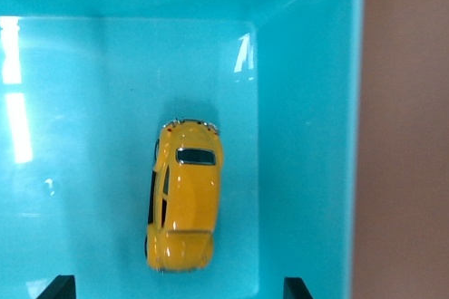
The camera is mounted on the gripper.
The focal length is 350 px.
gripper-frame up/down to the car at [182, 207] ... up 0.022 meters
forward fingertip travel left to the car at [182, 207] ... 0.061 meters
